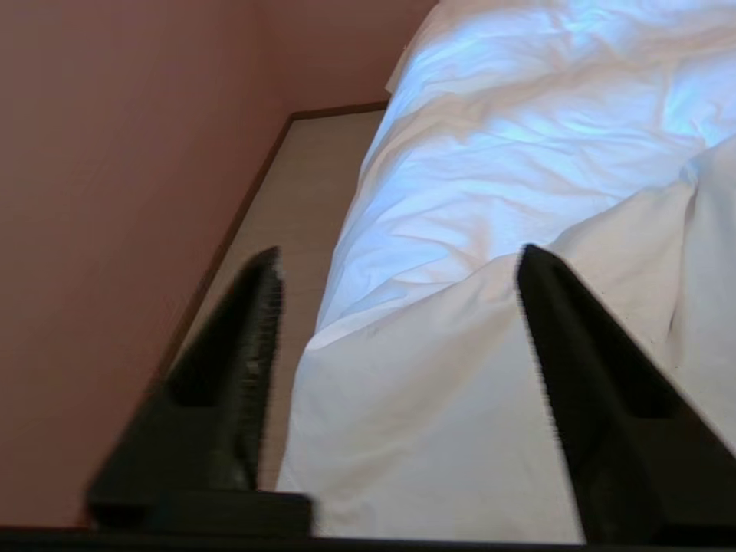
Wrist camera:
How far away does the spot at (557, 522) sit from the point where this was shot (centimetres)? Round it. 36 centimetres
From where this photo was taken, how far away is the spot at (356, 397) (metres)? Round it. 0.45 metres
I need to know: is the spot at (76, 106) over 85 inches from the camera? no
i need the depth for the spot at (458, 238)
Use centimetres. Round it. 62 centimetres
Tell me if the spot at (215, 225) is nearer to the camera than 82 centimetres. no
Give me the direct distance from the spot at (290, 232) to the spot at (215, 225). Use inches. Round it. 11 inches
